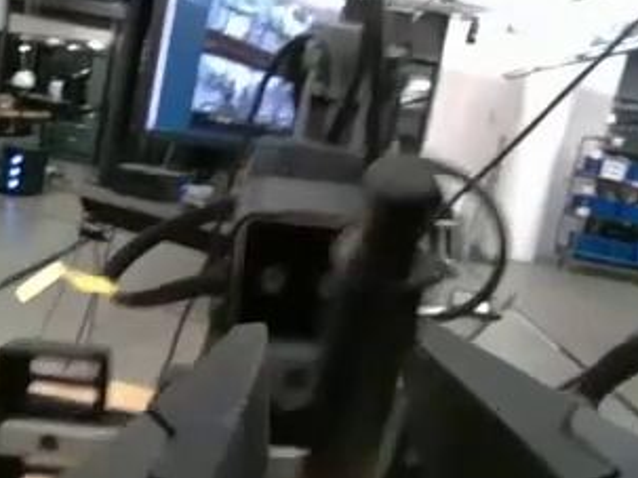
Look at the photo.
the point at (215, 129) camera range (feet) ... 4.4
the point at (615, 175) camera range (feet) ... 18.0
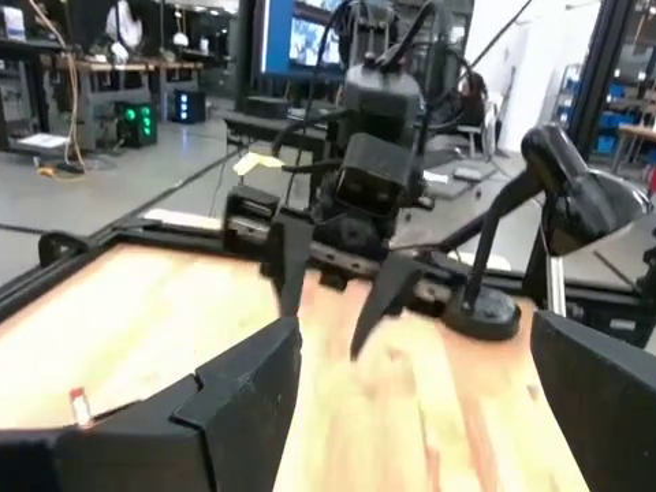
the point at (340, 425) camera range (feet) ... 1.4
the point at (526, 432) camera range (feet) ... 1.5
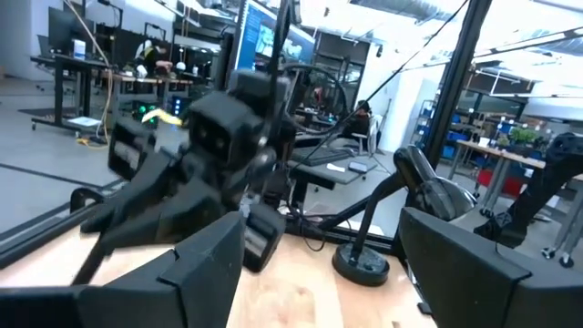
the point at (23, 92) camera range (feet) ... 16.1
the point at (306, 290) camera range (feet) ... 1.8
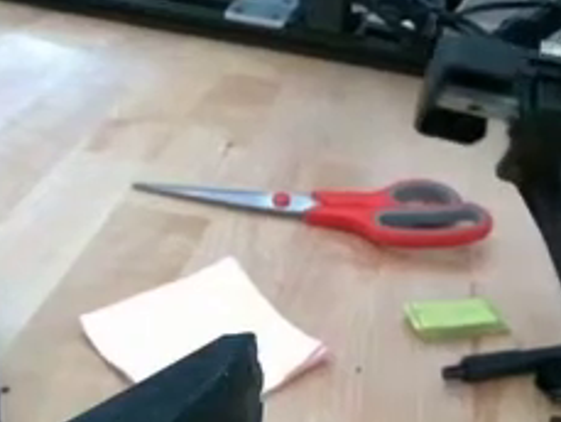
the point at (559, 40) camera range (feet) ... 2.1
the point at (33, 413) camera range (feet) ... 1.0
